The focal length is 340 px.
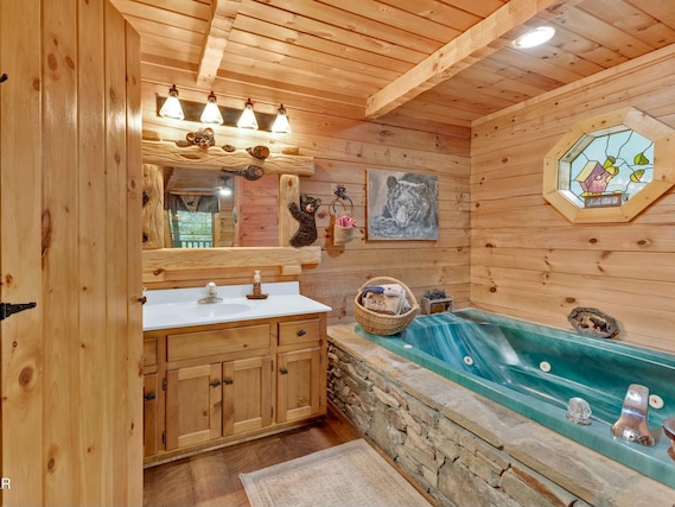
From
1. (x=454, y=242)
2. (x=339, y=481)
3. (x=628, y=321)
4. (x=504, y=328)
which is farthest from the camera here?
(x=454, y=242)

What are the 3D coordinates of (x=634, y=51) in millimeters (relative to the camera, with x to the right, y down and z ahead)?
(1768, -1202, 2040)

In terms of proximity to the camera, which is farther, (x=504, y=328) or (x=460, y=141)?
(x=460, y=141)

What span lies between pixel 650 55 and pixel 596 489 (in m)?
2.43

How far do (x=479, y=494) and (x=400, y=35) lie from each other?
2179 mm

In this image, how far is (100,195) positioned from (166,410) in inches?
48.0

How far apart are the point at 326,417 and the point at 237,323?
91 cm

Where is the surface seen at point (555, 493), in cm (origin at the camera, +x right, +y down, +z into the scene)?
(66, 73, 104)

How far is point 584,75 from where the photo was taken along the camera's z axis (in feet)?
7.69

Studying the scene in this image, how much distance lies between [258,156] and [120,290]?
1432 millimetres

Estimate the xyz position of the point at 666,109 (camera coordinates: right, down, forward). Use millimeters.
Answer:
(1933, -844, 2013)

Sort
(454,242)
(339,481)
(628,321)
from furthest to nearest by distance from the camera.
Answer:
(454,242) > (628,321) > (339,481)

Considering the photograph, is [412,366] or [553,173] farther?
[553,173]

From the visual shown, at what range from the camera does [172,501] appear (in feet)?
5.12

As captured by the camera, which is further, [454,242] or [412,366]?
[454,242]

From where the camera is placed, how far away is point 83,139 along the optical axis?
3.30 ft

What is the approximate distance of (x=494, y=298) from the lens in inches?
123

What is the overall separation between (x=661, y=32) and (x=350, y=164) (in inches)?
76.7

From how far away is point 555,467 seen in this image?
41.9 inches

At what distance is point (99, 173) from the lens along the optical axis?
3.55 feet

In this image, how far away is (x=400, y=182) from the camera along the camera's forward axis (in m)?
2.95

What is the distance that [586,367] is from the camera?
7.02 ft

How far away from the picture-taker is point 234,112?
237 cm
